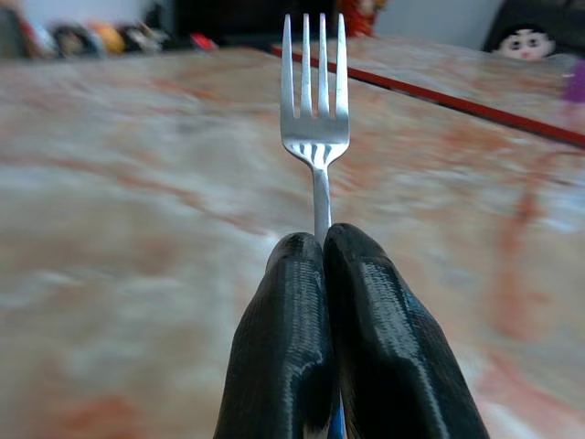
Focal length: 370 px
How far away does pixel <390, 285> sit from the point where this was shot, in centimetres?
It's about 6.8 centimetres away.

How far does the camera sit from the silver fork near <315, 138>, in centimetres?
13.4 centimetres.

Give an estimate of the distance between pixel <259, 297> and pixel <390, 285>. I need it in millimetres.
Looks like 24 millimetres.

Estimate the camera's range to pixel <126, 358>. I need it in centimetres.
19.8 centimetres, roughly.

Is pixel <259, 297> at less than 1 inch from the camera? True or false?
false

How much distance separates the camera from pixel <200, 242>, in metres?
That's 0.282 metres.

